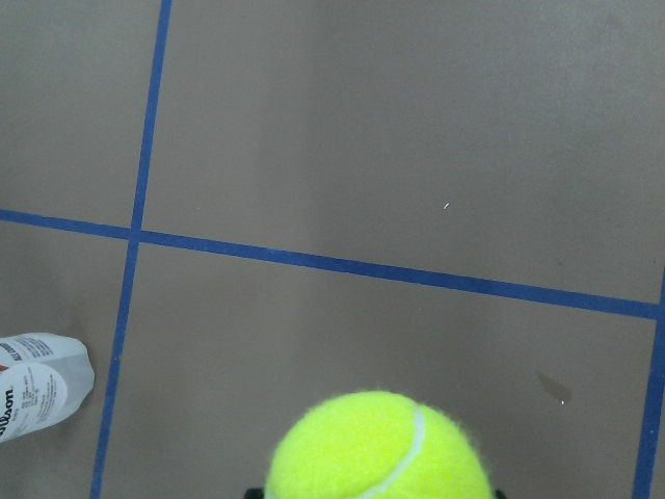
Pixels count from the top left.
1. How far off is the spot at pixel (117, 18) from whoever took this picture? Answer in centimetres. Reply in plain English.
The spot at pixel (117, 18) appears at a camera distance of 42 centimeters.
2. Along the viewing direction, how far away is the spot at pixel (32, 120)? Answer in centimetres. Reply in plain English.
From the viewpoint of this photo, the spot at pixel (32, 120) is 43 centimeters away.
3. What is the Euclidean distance between the spot at pixel (159, 137) and the spot at pixel (529, 139)? Answer in centimetres. Reply in plain English.
The actual distance between the spot at pixel (159, 137) and the spot at pixel (529, 139) is close to 29 centimeters.
4. Which one is farther, camera-wise: the spot at pixel (159, 137) or the spot at pixel (529, 139)? Reply in plain English.
Measured from the camera, the farther of the spot at pixel (159, 137) and the spot at pixel (529, 139) is the spot at pixel (159, 137).
5. Depth reading at the spot at pixel (392, 405)? Answer in centimetres. Reply in plain English.
The distance between the lens and the spot at pixel (392, 405) is 15 centimeters.
6. What depth would a depth sensor at the camera report for the spot at pixel (57, 214)? Answer in centimetres. Reply in plain English.
The z-distance from the camera to the spot at pixel (57, 214) is 42 centimeters.
7. depth of the spot at pixel (526, 458)
Answer in centimetres. Reply in plain English.
In this image, the depth of the spot at pixel (526, 458) is roughly 32 centimeters.
